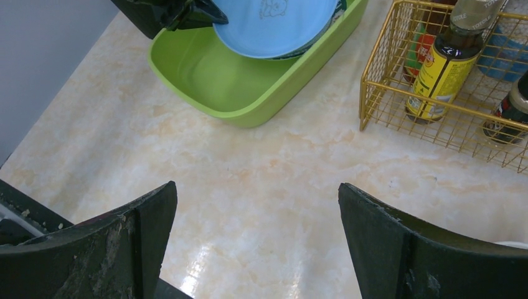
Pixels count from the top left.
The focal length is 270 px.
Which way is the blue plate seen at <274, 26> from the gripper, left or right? Right.
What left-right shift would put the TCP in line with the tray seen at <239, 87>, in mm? Left: 39 mm.
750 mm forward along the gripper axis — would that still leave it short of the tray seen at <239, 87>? No.
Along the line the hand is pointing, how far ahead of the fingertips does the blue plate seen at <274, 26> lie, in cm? About 34.1 cm.
